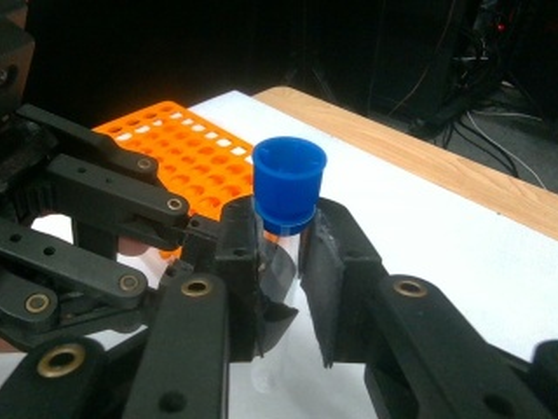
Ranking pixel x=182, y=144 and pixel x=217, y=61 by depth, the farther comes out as pixel x=217, y=61.
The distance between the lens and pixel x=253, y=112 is 53 cm.
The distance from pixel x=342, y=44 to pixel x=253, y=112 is 113 cm.
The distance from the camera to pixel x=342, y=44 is 150 cm.
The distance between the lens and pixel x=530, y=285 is 30 cm.
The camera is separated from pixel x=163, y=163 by 35 cm.
